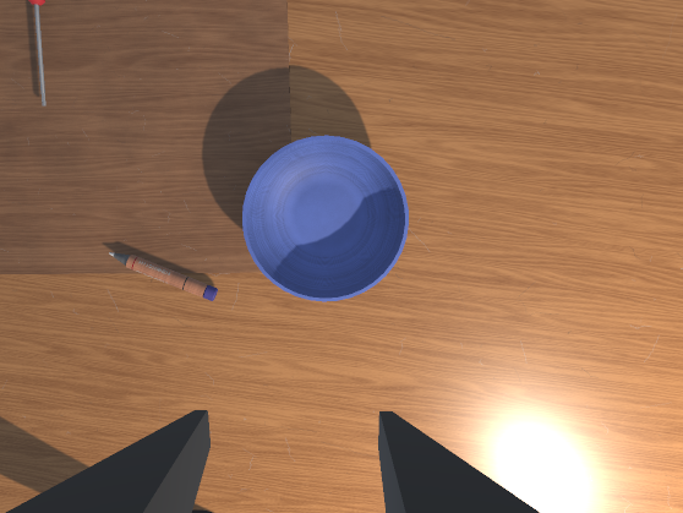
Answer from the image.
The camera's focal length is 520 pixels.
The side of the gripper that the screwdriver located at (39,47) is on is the left.
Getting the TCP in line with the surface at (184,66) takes 11.0 cm to the left and 12.8 cm up.
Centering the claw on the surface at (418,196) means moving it 8.7 cm to the right and 2.4 cm up.
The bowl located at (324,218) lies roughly 32.6 cm from the fingertips.
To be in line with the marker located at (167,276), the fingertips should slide 13.5 cm to the left.
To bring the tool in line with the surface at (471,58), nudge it right.
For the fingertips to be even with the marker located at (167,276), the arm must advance 31.9 cm.
